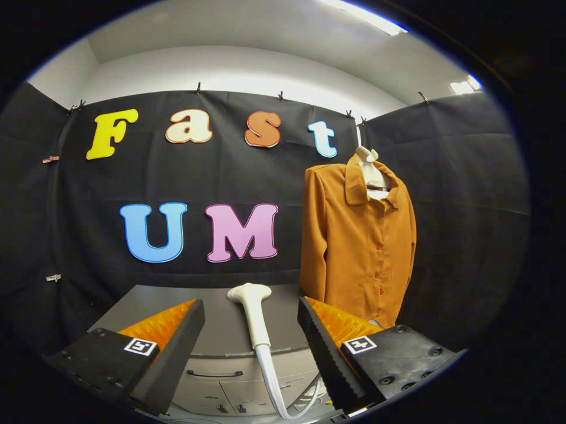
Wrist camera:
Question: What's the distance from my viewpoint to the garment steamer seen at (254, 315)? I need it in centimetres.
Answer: 33.7 centimetres

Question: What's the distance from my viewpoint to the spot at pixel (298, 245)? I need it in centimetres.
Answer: 103.0 centimetres

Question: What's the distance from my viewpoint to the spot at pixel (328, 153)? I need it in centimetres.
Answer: 115.1 centimetres

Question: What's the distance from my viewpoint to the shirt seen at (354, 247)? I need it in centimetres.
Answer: 47.1 centimetres

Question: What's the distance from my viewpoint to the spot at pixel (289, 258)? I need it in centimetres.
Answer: 100.9 centimetres

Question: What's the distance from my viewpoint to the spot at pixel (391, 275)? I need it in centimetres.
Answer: 48.9 centimetres

